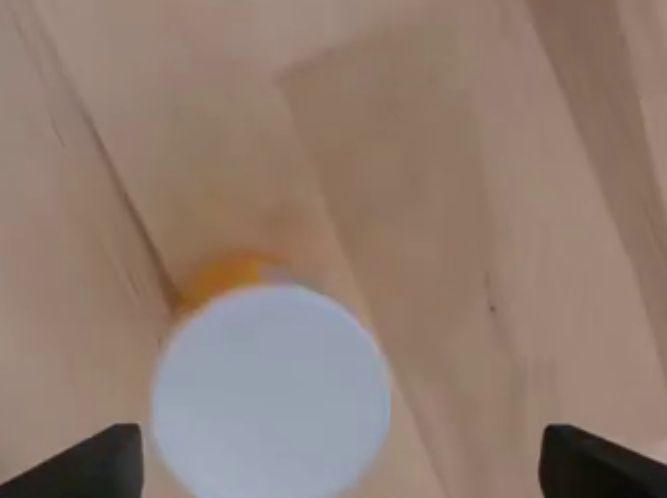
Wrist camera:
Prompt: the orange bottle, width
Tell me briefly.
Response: 4.7 centimeters or so.

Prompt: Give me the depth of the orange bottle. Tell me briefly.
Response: That's 12.8 centimeters.

